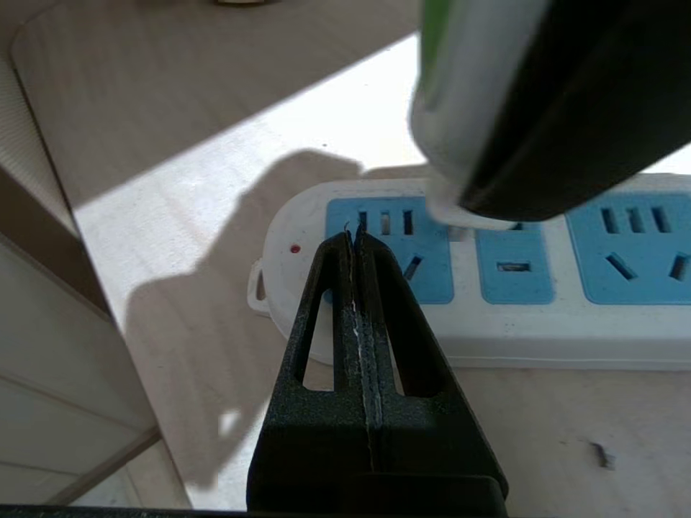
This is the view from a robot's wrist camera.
Prompt: Along the viewing direction, how far away is the point at column 20, row 382, in mm?
Response: 529

Prompt: camera-to-point at column 393, row 169 minus camera-to-strip seen at column 568, row 324, in mm?
Response: 78

Prompt: Who's farther from the camera here, the point at column 158, row 372 or the point at column 37, row 96?
Response: point at column 37, row 96

Prompt: Depth estimate for the point at column 360, row 291, please. (in mm)
Response: 107

Prompt: Quick one: the point at column 411, row 22 or the point at column 150, row 255, which is farther out from the camera?
Response: point at column 411, row 22

